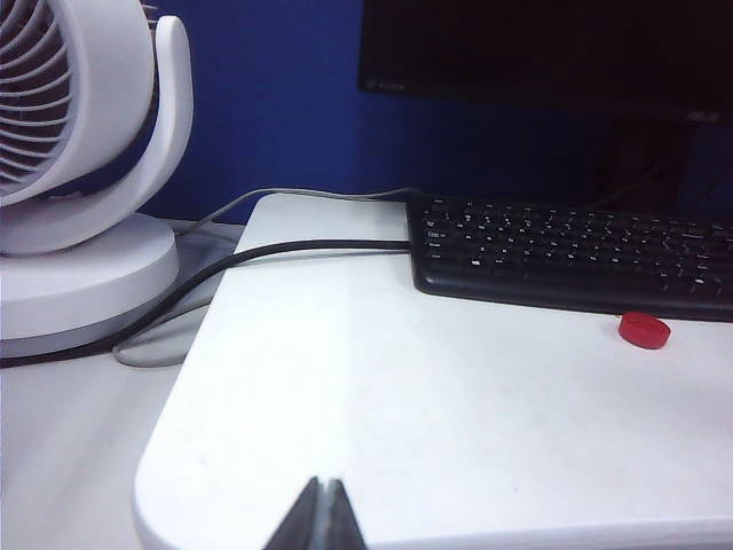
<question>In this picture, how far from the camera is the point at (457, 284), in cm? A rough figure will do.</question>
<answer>41 centimetres</answer>
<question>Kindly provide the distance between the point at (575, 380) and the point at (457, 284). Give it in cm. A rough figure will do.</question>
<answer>12 centimetres</answer>
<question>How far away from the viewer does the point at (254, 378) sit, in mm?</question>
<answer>291 millimetres</answer>
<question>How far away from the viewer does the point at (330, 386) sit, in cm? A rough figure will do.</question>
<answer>29 centimetres</answer>
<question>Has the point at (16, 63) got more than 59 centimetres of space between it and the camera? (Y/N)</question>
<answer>N</answer>
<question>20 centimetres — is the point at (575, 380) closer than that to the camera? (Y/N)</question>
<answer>N</answer>
